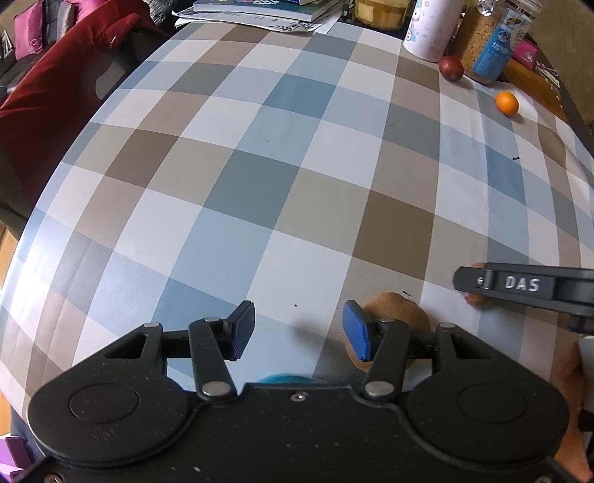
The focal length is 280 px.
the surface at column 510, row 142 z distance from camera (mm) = 278
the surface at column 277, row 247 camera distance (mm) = 215
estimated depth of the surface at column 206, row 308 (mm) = 196
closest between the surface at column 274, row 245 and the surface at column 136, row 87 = surface at column 274, row 245
